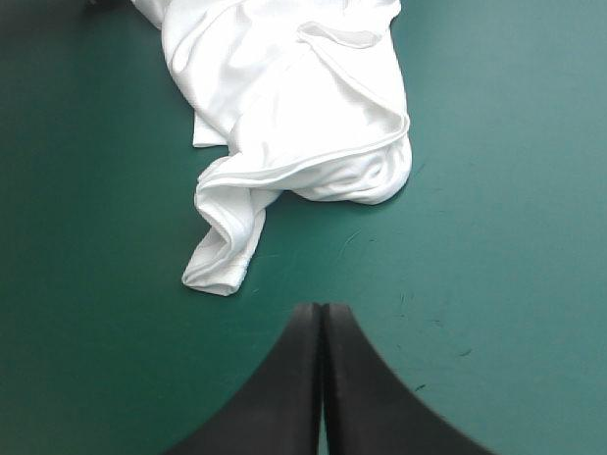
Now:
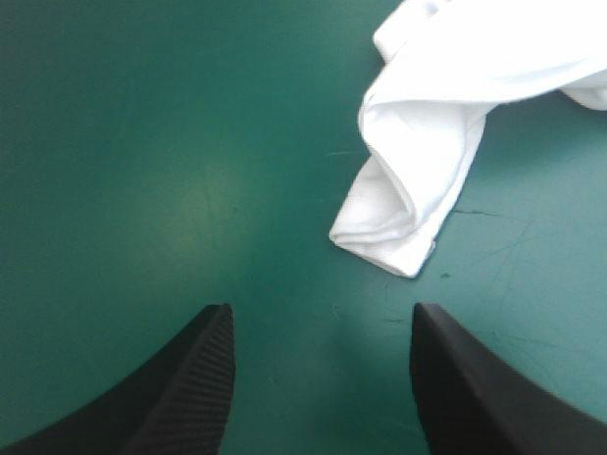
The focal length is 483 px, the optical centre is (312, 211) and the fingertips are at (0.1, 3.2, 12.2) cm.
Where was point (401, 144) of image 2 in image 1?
[218, 210]
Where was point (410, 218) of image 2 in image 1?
[229, 245]
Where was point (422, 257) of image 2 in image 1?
[240, 278]
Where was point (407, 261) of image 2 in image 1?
[231, 278]
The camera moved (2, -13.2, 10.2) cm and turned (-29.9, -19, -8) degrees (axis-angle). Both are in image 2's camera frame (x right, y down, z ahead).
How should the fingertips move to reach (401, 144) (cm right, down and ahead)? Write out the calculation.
Same point in image 1: (218, 210)
Lens distortion: small
With the camera's turn undone = (218, 210) rotated by (29.9, 19, 8) degrees = (403, -72)
Shift in y = -72 - 144 = -216 px
Pixels from centre = -72 - 211 = -283 px
Depth = (focal length * move down - pixels from centre * move ahead) / shift = (483 * (-13.2) - (-283) * 10.2) / (-216) = (-6375.6 - (-2886.6)) / (-216) = -3489 / (-216) = 16.2 cm
Right of the camera = (x - centre x) * depth / focal length = (401 - 312) * 16.2 / 483 = 3.0 cm
Down from the camera = (y - centre y) * depth / focal length = (144 - 211) * 16.2 / 483 = -2.2 cm
Offset = (right, down, depth) - fingertips = (3.0, -2.2, 16.2) - (0.1, 3.2, 12.2) = (2.9, -5.4, 4.0) cm
Between the fingers? no
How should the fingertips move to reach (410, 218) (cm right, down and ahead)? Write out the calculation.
Same point in image 1: (229, 245)
Lens distortion: small
With the camera's turn undone = (229, 245) rotated by (29.9, 19, 8) degrees = (409, -26)
Shift in y = -26 - 218 = -244 px
Pixels from centre = -26 - 211 = -237 px
Depth = (focal length * move down - pixels from centre * move ahead) / shift = (483 * (-13.2) - (-237) * 10.2) / (-244) = (-6375.6 - (-2417.4)) / (-244) = -3958.2 / (-244) = 16.2 cm
Right of the camera = (x - centre x) * depth / focal length = (410 - 312) * 16.2 / 483 = 3.3 cm
Down from the camera = (y - centre y) * depth / focal length = (218 - 211) * 16.2 / 483 = 0.2 cm
Offset = (right, down, depth) - fingertips = (3.3, 0.2, 16.2) - (0.1, 3.2, 12.2) = (3.2, -3.0, 4.0) cm
Between the fingers? no
